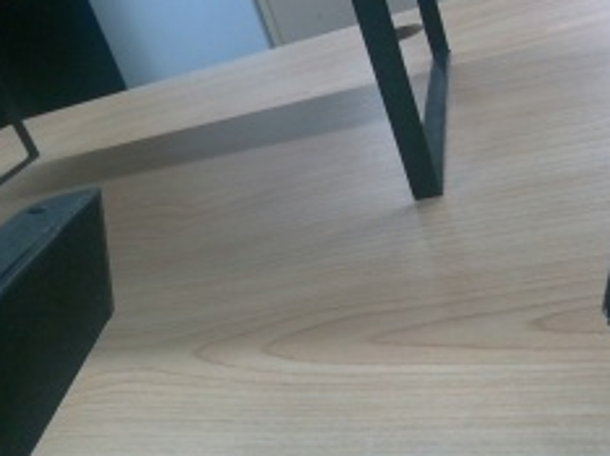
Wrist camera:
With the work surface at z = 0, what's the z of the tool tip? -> Roughly 71 millimetres.
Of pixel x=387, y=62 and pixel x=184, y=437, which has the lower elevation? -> Pixel x=184, y=437.
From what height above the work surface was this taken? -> Roughly 124 millimetres.
